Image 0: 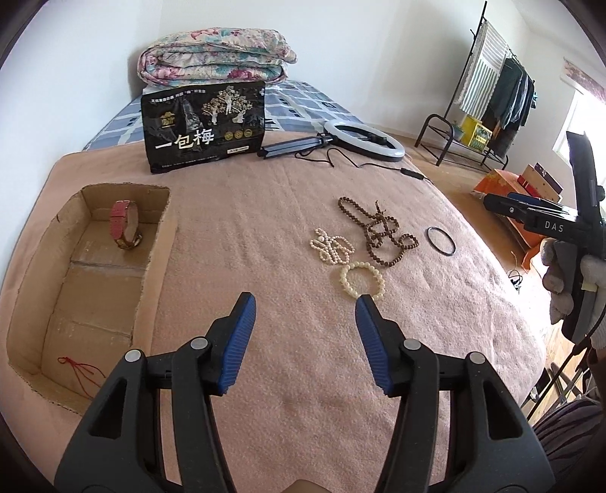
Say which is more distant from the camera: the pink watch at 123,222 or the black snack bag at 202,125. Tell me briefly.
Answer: The more distant is the black snack bag.
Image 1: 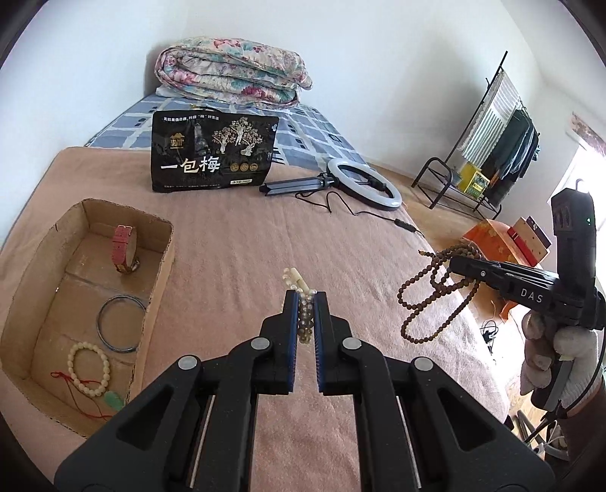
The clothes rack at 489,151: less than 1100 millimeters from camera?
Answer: No.
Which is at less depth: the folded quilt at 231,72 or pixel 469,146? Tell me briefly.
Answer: The folded quilt at 231,72 is the nearer one.
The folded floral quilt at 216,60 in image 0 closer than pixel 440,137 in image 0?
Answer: Yes.
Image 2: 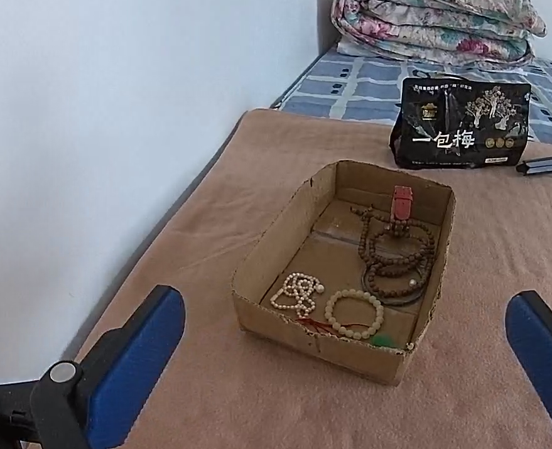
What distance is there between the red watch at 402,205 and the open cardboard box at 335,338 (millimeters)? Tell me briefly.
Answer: Roughly 202 millimeters.
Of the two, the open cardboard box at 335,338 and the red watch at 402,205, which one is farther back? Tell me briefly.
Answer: I'd go with the red watch.
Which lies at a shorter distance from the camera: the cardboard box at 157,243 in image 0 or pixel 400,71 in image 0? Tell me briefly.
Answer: It's the cardboard box at 157,243 in image 0.
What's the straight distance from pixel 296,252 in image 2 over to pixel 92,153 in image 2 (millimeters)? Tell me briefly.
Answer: 258 millimeters
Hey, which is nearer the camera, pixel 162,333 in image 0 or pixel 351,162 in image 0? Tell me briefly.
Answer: Pixel 162,333 in image 0 is the nearer one.
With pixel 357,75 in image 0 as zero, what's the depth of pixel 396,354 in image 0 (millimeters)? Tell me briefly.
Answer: Depth difference is -1369 millimeters.
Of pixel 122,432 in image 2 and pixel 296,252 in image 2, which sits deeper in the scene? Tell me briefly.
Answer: I'd go with pixel 296,252 in image 2.
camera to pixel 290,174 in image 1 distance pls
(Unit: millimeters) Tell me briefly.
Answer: I'd say 555 millimeters.
